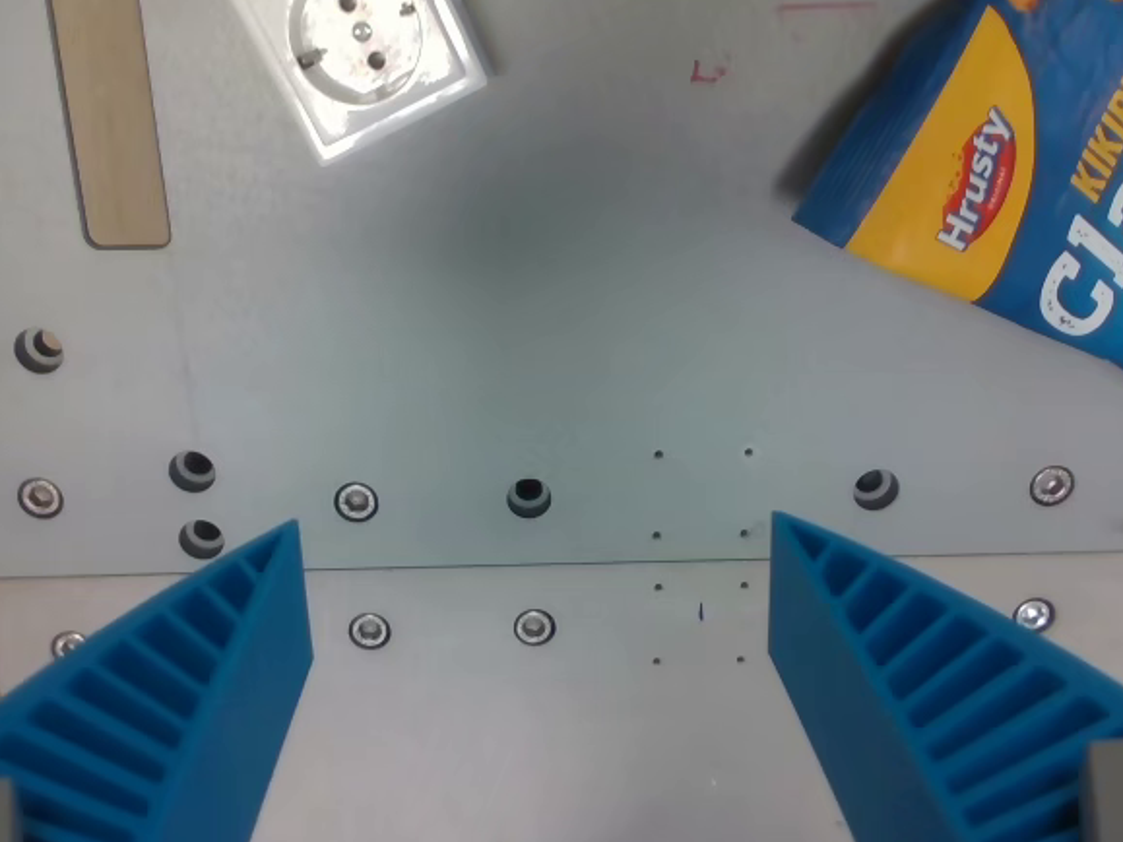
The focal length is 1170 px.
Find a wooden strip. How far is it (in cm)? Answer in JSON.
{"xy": [105, 109], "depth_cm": 41.2}
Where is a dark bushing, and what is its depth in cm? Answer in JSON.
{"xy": [528, 497], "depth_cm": 47.5}
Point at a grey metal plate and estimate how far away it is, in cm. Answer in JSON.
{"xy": [540, 293], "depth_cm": 43.9}
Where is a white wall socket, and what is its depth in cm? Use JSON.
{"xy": [357, 53], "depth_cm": 37.1}
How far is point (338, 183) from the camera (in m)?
0.422
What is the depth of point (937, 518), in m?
0.477
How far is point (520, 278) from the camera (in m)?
0.436
